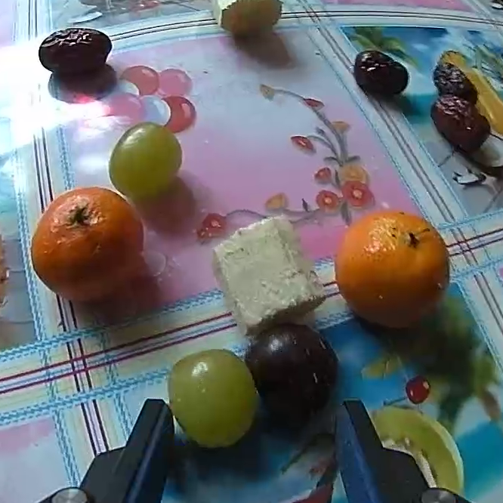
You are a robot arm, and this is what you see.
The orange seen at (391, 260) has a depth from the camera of 12.6 centimetres.
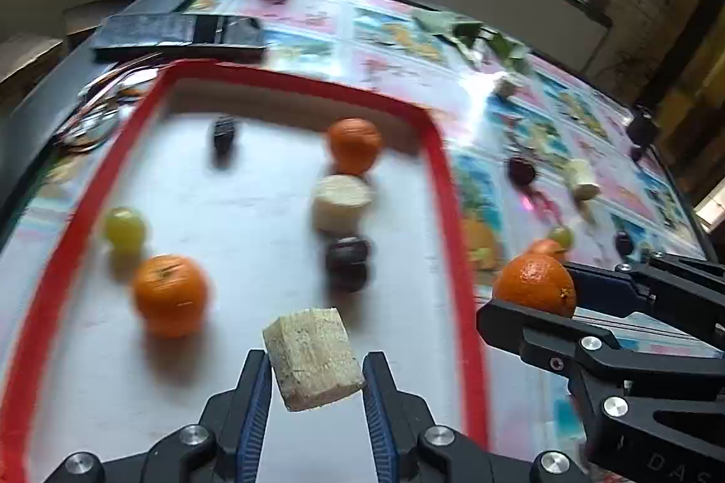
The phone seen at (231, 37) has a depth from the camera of 31.3 centimetres.
